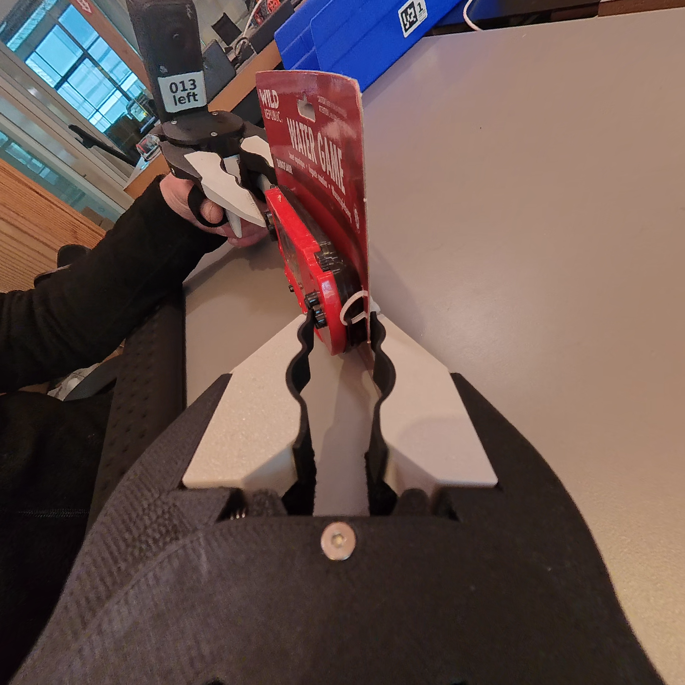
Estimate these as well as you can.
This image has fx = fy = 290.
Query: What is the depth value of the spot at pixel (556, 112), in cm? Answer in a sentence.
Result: The depth is 22.0 cm.
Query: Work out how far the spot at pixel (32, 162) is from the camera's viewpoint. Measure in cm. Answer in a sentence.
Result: Its depth is about 333.3 cm.
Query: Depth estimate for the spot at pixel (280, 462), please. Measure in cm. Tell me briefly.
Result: Depth: 6.8 cm.
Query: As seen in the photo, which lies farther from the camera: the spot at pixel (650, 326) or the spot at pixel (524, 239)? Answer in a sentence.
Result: The spot at pixel (524, 239) sits farther back.
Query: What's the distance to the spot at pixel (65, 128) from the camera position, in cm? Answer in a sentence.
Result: The depth is 375.9 cm.
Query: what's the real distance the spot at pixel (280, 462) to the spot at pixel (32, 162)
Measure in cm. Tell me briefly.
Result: roughly 529.1 cm
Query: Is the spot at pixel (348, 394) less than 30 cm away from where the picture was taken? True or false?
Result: true
